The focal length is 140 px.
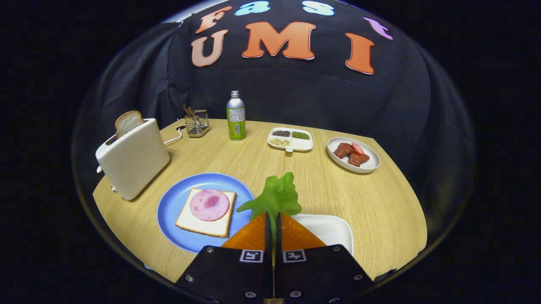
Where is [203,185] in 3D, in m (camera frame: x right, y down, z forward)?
(-0.158, 0.072, 0.276)

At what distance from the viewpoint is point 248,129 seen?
1.927 feet

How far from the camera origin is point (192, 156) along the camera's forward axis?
39.0 centimetres

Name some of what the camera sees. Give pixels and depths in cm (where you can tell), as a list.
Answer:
- white toaster [134,159]
- white tray [331,228]: 20.6 cm
- green bottle [236,116]: 42.6 cm
- wooden table [380,198]: 26.9 cm
- blue plate [171,207]: 20.6 cm
- leafy greens [277,196]

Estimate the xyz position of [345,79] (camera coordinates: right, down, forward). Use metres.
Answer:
(0.336, -0.428, 0.492)

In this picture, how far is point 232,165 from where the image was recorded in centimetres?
36.8

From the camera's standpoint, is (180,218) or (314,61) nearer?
(180,218)

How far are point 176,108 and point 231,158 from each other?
0.81m

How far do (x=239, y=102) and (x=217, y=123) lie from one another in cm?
27.5

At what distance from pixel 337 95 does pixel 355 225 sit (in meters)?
0.63

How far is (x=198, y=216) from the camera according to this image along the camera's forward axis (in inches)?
7.65

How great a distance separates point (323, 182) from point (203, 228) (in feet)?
0.95

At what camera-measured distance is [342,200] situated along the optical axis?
0.28m

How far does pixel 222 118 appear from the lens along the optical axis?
789 millimetres

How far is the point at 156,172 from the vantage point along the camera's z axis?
279mm

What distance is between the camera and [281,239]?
0.286ft

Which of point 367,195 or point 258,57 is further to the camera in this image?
point 258,57

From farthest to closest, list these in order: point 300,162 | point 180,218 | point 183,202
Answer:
point 300,162
point 183,202
point 180,218
